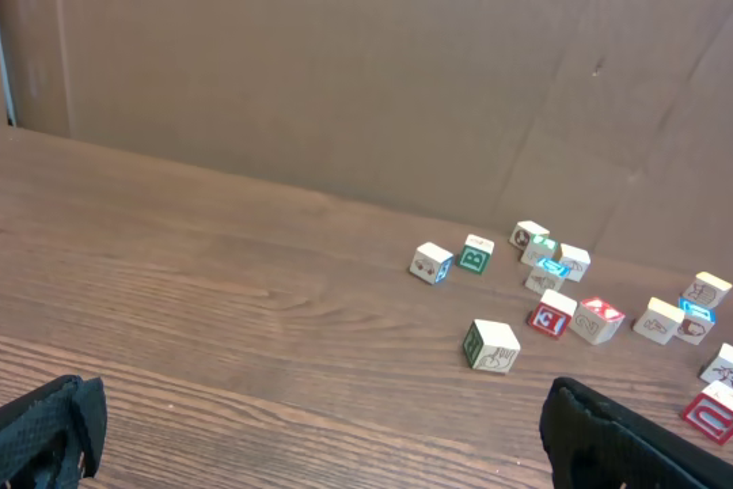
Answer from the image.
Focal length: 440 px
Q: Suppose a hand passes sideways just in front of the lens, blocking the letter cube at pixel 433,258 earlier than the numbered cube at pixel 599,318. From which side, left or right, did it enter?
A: left
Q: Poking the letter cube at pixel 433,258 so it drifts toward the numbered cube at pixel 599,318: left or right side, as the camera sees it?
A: left
